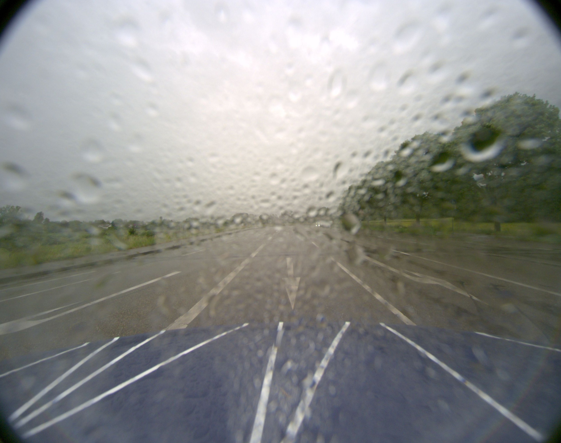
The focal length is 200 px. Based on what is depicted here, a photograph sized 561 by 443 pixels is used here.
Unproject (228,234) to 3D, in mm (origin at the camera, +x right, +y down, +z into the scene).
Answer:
(-7397, 1517, 27690)

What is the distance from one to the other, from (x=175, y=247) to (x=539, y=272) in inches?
697

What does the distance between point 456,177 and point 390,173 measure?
8159 mm

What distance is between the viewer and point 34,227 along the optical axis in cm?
3053

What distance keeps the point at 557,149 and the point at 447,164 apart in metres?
5.95

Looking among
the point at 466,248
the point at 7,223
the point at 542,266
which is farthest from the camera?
the point at 7,223

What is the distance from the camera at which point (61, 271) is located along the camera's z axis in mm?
8069

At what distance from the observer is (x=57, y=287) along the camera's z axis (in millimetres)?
6192

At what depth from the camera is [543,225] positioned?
30227mm

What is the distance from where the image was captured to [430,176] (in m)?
18.2

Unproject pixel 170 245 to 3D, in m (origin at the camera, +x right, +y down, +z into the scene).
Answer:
(-8.88, 1.70, 15.69)

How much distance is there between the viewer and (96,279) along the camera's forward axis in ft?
22.4

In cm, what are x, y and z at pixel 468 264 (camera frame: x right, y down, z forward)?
(641, 139, 677)

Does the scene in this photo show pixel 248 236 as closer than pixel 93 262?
No

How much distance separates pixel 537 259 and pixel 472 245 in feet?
17.0

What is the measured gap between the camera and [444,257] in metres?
8.09

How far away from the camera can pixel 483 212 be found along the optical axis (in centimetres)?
4842

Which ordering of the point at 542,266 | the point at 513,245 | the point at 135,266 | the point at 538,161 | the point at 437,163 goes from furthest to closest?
1. the point at 437,163
2. the point at 538,161
3. the point at 513,245
4. the point at 135,266
5. the point at 542,266

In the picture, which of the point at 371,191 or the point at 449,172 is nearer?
the point at 449,172

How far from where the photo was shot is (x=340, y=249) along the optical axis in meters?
10.7

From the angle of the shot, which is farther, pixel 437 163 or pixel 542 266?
pixel 437 163

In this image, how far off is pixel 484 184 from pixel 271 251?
2163 cm

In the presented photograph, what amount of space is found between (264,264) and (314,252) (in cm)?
337
